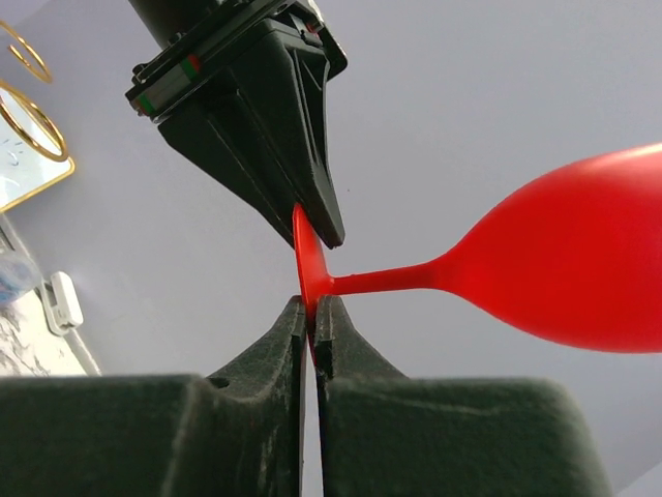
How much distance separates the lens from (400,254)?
654 mm

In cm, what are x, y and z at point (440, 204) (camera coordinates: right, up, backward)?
(17.2, 7.3, -65.4)

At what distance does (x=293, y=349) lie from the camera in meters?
0.094

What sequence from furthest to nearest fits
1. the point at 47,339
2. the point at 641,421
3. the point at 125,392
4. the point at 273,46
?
1. the point at 641,421
2. the point at 47,339
3. the point at 273,46
4. the point at 125,392

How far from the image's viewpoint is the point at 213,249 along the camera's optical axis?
2.197 ft

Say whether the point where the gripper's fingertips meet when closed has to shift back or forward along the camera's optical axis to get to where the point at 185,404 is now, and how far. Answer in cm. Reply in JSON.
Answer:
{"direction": "back", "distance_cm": 11.7}

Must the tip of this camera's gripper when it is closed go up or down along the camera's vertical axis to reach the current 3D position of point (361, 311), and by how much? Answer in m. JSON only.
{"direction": "down", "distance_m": 0.080}

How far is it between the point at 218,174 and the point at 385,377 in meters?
0.117

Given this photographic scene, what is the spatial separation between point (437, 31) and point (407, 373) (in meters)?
0.558

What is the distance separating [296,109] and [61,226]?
0.686 meters

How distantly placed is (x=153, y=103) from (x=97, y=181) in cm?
62.2

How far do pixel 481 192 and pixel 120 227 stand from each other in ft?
1.953

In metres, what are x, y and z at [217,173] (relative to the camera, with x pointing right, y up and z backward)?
(-0.046, 0.031, -0.163)

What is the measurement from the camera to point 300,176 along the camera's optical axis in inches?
6.18

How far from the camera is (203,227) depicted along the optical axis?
26.48 inches

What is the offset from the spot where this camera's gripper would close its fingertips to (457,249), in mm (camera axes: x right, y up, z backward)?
(61, 19, -27)

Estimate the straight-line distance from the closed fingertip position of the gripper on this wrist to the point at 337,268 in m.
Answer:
0.506

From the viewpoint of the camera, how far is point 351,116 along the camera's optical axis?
0.664 meters

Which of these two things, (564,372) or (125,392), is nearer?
(125,392)

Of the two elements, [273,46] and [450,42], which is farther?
[450,42]

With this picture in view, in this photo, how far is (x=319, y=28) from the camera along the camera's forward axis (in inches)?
8.43

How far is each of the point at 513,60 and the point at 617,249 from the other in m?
0.629

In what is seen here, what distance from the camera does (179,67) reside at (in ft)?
0.490

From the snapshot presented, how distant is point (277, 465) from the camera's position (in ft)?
0.196

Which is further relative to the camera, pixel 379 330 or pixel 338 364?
pixel 379 330

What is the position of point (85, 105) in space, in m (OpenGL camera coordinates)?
(-0.425, 0.249, -0.691)

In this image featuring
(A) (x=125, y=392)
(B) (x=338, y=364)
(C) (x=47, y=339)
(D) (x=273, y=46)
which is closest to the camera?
(A) (x=125, y=392)
